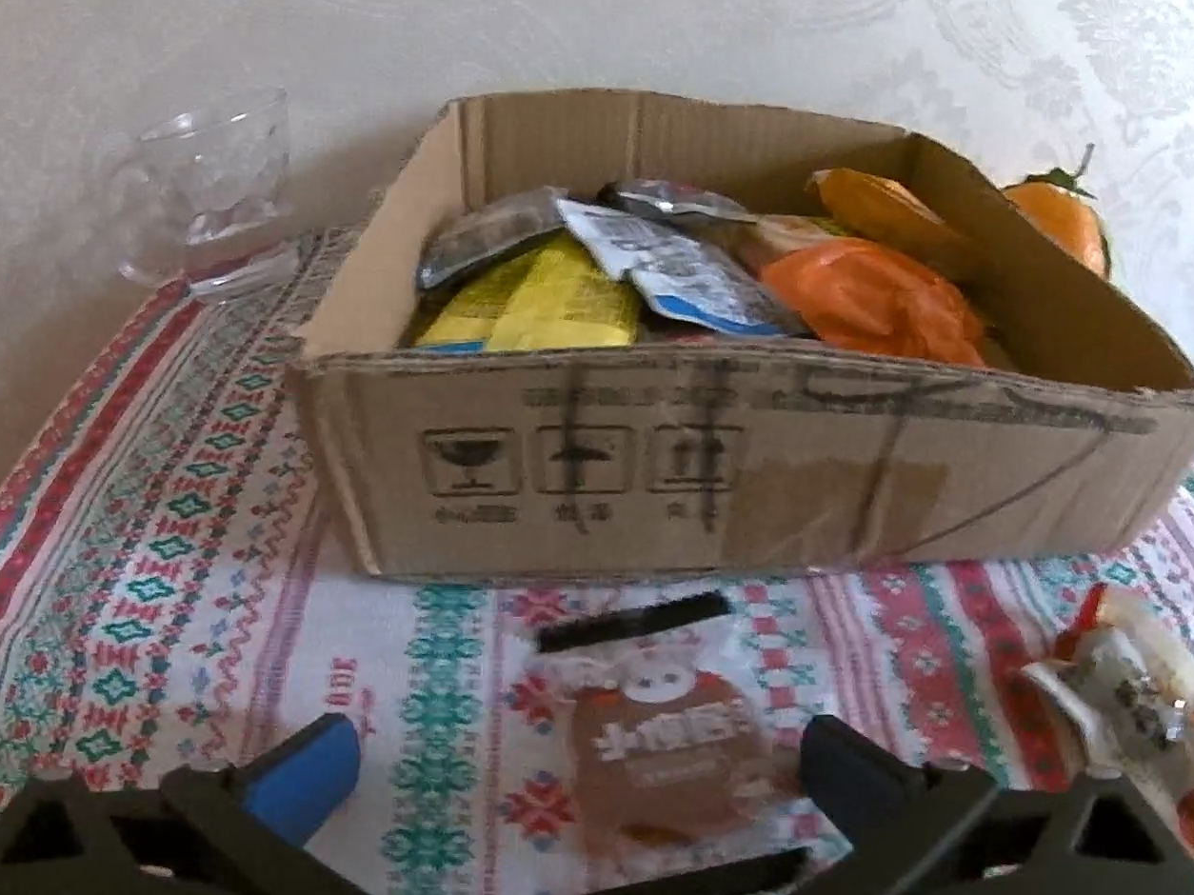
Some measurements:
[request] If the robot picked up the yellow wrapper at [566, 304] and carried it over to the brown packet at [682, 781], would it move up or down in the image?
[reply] Down
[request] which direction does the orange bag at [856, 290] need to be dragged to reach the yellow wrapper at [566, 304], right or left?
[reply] Left
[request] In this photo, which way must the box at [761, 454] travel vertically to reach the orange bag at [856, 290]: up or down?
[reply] Up
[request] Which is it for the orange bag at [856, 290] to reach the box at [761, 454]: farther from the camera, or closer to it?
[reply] Closer
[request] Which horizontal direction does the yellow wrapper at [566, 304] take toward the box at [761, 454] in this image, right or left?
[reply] Right
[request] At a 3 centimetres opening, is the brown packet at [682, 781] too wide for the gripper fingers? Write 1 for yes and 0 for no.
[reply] 1
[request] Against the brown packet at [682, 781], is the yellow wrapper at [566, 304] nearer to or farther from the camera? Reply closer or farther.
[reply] Farther
